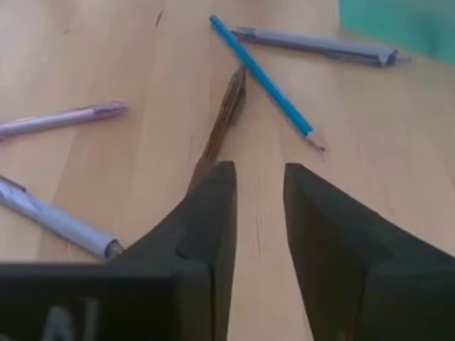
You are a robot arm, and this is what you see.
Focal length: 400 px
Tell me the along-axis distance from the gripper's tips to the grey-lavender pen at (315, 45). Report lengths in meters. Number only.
0.222
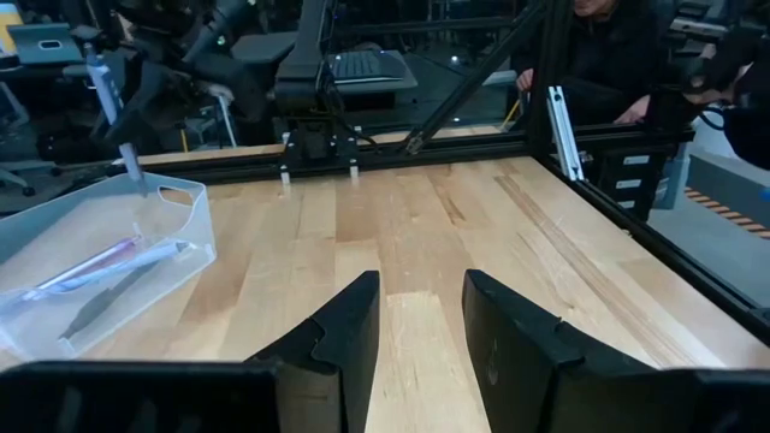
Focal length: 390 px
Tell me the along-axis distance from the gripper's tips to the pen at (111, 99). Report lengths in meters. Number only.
0.259
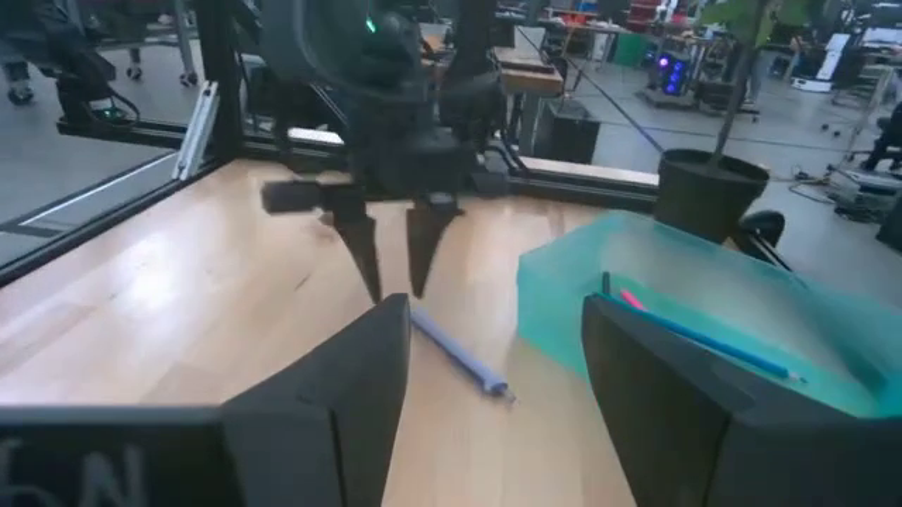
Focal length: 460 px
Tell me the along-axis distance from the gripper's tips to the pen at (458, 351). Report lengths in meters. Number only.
0.208
